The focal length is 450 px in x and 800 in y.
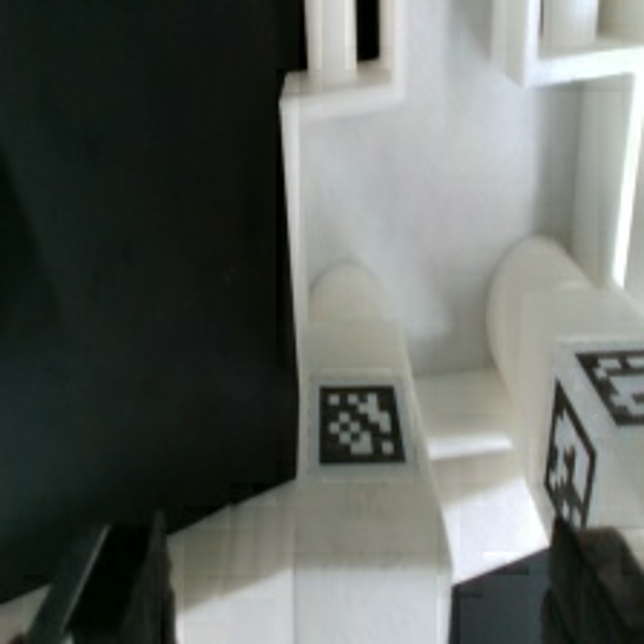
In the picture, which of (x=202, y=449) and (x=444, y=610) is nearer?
(x=444, y=610)

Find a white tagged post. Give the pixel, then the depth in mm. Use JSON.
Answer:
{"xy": [357, 403], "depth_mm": 118}

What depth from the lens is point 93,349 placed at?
177 millimetres

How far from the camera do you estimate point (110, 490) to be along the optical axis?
0.630 feet

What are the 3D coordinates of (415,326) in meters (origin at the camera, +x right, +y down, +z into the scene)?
(0.034, 0.002, 0.174)

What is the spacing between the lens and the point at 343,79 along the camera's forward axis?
139 mm

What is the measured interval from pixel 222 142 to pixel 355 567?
0.330 ft

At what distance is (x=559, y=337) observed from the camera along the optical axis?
5.14 inches

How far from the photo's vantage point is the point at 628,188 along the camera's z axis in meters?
0.137

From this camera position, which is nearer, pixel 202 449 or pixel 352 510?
pixel 352 510

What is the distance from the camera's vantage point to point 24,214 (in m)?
0.164

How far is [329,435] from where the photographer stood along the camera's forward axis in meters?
0.112

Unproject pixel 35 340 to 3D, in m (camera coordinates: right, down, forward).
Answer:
(-0.112, 0.005, 0.176)

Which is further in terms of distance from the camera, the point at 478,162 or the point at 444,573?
the point at 478,162

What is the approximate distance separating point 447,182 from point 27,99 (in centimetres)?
14.6

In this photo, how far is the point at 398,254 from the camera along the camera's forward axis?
0.167 meters

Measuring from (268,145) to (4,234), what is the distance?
0.325ft

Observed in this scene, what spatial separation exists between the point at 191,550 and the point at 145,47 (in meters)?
0.108
